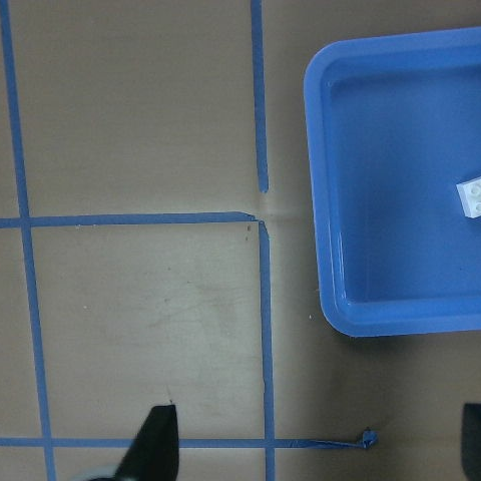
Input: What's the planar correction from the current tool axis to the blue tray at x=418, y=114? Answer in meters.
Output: Right 0.112 meters, up 0.148 meters.
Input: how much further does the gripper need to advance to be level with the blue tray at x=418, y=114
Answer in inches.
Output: 11.5 inches.
